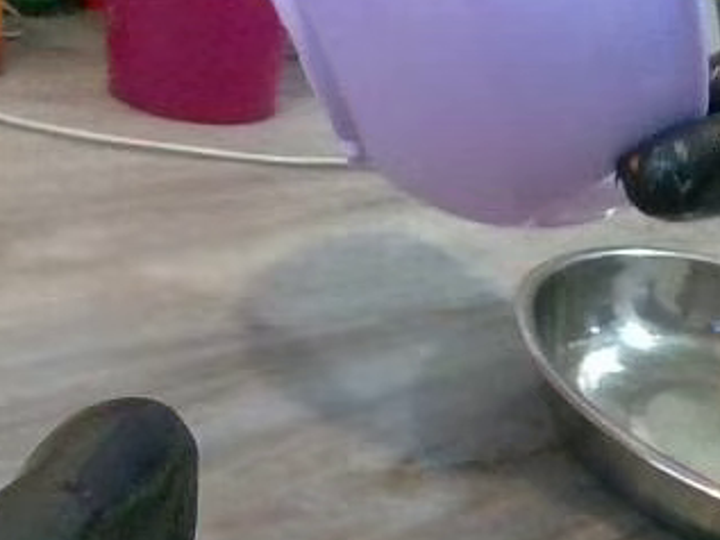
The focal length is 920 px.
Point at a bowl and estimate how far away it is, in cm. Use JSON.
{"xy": [494, 19], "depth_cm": 15.2}
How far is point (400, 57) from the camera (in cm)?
16.2
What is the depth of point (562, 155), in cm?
17.0
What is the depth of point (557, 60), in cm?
15.5
